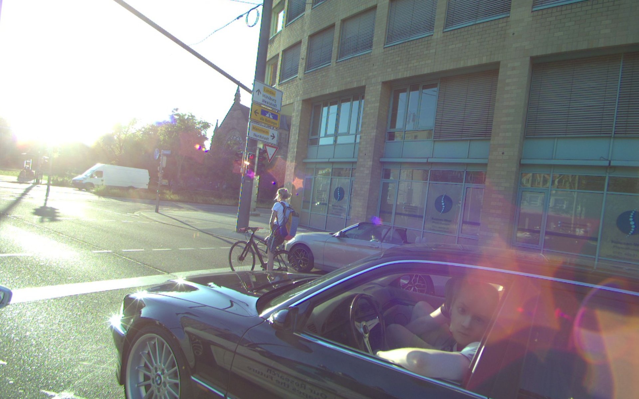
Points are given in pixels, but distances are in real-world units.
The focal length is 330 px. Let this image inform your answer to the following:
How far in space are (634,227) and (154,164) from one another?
77.9 metres

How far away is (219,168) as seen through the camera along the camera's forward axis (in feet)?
178

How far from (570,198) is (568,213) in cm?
49

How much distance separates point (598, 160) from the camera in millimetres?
10054

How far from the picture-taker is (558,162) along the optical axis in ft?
34.2

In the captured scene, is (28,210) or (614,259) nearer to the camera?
(614,259)

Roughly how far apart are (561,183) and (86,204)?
22.7 m

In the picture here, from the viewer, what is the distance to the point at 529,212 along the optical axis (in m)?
11.1

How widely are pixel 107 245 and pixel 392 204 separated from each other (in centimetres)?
1061

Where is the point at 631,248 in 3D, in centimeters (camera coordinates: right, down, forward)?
(906, 114, 958)

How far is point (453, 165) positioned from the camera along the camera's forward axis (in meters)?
12.7

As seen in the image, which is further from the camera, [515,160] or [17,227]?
[515,160]

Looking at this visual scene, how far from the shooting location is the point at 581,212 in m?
10.3

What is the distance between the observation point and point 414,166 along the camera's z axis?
45.1ft

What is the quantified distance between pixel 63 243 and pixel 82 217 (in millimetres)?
6222

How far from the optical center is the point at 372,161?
14.3 meters

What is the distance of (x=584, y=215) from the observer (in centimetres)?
1026

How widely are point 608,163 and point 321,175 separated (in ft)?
41.8

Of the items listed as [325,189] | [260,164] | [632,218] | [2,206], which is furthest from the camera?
[260,164]

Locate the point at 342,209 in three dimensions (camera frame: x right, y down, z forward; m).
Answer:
(1.10, 0.08, 16.41)

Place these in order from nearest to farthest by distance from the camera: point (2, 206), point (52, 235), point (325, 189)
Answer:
point (52, 235)
point (2, 206)
point (325, 189)

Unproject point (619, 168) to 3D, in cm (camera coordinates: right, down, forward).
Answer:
(890, -114, 980)

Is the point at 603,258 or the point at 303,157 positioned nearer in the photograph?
the point at 603,258
